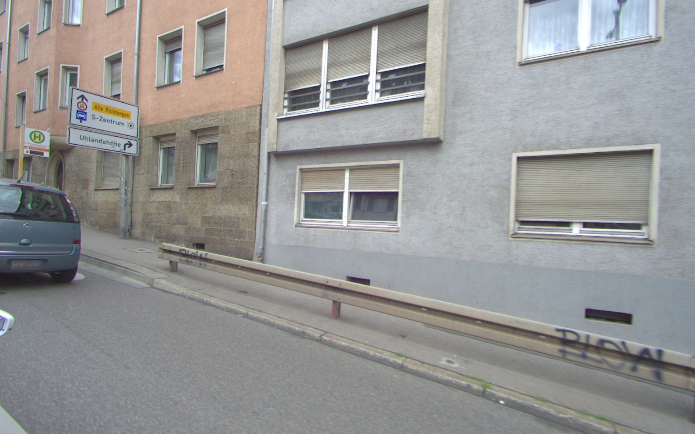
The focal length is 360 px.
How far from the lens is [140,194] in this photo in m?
11.3

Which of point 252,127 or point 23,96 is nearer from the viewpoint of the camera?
point 252,127

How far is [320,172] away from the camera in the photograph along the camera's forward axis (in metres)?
7.91

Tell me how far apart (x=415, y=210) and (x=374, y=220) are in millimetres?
972

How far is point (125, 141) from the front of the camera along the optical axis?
1089 centimetres

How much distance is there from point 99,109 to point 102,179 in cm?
358

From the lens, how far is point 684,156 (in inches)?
186

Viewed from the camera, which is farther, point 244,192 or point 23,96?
point 23,96

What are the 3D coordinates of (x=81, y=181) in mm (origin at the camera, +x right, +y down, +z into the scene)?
(-9997, -1630, 13373)

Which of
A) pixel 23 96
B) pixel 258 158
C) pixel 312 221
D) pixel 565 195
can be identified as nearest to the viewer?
pixel 565 195

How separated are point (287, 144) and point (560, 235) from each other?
5.59 metres

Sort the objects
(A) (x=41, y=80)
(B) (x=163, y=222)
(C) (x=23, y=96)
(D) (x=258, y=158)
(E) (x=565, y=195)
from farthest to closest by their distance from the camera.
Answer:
1. (C) (x=23, y=96)
2. (A) (x=41, y=80)
3. (B) (x=163, y=222)
4. (D) (x=258, y=158)
5. (E) (x=565, y=195)

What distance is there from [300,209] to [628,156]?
597cm

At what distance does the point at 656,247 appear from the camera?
4860mm

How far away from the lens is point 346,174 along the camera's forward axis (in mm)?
7551

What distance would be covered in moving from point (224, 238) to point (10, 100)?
1673 cm

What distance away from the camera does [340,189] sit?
7.64m

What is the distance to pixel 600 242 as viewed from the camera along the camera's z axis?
17.0 ft

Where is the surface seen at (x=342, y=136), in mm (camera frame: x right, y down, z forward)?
(-139, -1754, 7253)

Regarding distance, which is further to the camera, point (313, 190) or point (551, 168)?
point (313, 190)

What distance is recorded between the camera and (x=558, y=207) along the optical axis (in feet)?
18.1

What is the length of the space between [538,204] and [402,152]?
2.49 m

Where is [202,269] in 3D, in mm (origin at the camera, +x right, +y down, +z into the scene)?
(-3162, 892, 7687)
